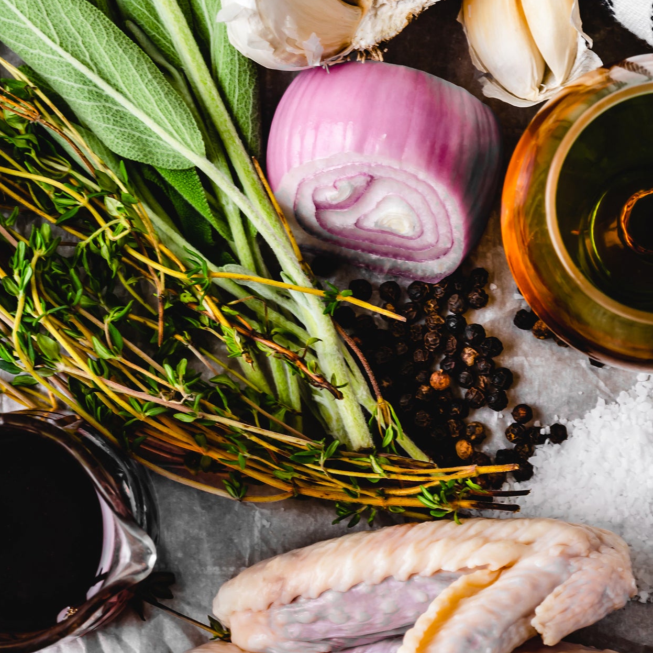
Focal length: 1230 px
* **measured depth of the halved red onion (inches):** 10.6
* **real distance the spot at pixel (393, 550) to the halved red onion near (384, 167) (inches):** 3.3
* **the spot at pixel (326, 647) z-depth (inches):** 10.7
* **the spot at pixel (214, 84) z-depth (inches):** 10.9
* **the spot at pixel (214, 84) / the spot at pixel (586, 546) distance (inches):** 5.2
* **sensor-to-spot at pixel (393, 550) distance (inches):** 10.2
